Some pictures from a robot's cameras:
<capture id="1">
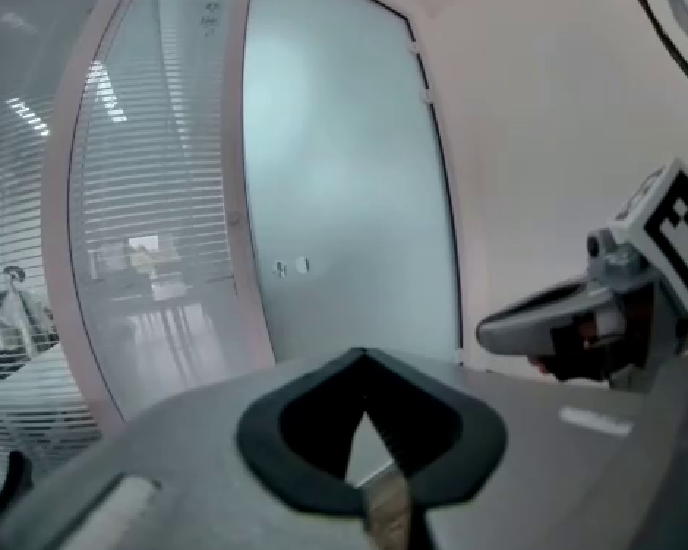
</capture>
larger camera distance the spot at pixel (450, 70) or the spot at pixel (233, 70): The spot at pixel (450, 70)
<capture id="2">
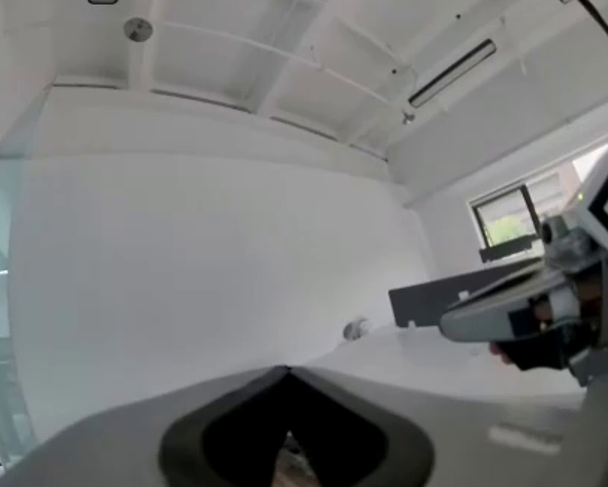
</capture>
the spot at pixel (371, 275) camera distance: 2540 millimeters
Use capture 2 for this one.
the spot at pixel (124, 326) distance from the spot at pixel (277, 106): 2893 millimeters
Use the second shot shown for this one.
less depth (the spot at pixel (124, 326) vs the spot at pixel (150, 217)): The spot at pixel (124, 326)
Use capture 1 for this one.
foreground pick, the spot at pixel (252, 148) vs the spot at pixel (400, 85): The spot at pixel (252, 148)
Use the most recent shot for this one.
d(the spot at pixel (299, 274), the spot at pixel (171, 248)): 1074 millimeters
